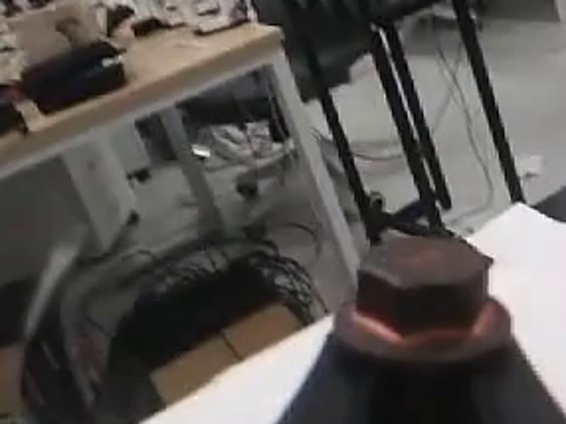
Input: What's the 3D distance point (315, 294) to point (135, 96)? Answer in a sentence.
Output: Going straight from point (315, 294) to point (135, 96) covers 0.7 metres.
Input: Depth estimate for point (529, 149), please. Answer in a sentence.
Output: In this image, the depth of point (529, 149) is roughly 2.8 metres.
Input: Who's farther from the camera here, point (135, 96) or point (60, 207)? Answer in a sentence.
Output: Between point (60, 207) and point (135, 96), the one that lies farther from the camera is point (60, 207).
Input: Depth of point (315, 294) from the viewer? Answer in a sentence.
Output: Along the camera's viewing axis, point (315, 294) is 2.2 metres out.
